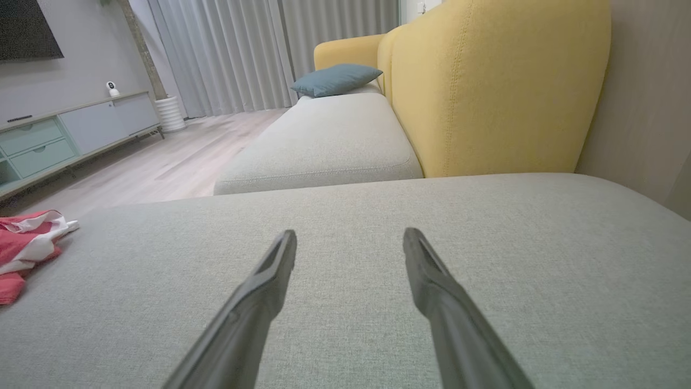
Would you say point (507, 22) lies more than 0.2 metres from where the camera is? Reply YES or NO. YES
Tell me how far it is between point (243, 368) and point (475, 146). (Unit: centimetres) Roughly 59.3 centimetres in a straight line.
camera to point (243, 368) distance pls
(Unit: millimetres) Approximately 62 millimetres.
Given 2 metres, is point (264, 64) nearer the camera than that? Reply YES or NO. NO
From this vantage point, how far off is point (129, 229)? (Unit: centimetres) That's 43.4 centimetres.
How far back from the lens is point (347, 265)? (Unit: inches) Estimated at 11.4 inches.
